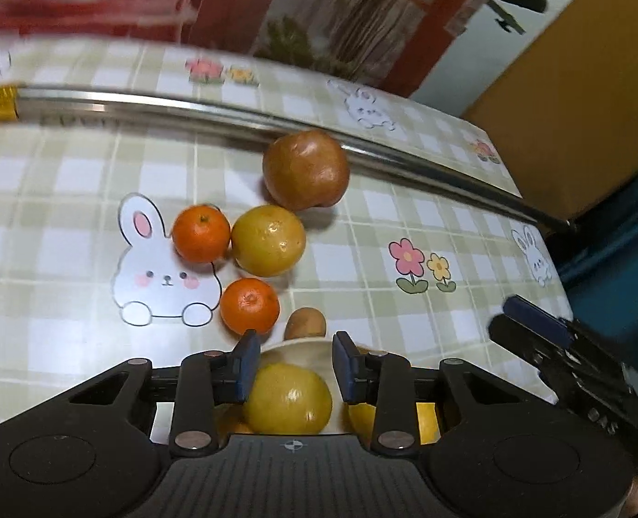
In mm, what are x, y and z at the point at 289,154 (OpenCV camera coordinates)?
(-19, -67, 216)

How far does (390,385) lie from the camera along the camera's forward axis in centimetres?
8.2

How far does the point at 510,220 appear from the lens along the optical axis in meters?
0.42

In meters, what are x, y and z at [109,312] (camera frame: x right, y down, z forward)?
(-0.116, 0.031, 0.165)

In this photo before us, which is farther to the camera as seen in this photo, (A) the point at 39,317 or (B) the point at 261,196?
(B) the point at 261,196

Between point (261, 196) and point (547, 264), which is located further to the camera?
point (547, 264)

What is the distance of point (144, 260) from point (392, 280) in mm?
184

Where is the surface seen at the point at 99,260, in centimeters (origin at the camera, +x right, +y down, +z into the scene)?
(-12.8, 0.1, 17.4)

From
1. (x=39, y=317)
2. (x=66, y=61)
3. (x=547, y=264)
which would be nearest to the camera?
(x=39, y=317)

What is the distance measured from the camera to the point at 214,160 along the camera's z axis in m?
0.24

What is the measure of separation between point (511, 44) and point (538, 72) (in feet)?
1.42

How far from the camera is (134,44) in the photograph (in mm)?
269

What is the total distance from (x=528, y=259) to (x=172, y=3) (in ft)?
2.04

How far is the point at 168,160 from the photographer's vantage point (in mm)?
225

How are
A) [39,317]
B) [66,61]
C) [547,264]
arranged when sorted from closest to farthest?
[39,317]
[66,61]
[547,264]

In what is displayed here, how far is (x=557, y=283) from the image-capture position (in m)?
0.42

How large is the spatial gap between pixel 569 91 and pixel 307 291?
551 millimetres

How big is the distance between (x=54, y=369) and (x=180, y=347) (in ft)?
0.25

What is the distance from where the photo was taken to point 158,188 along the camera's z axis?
0.21 metres

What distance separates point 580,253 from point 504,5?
622 mm

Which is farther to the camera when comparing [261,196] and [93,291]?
[261,196]

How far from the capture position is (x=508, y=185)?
484 mm

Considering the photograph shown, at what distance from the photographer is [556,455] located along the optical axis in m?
0.05
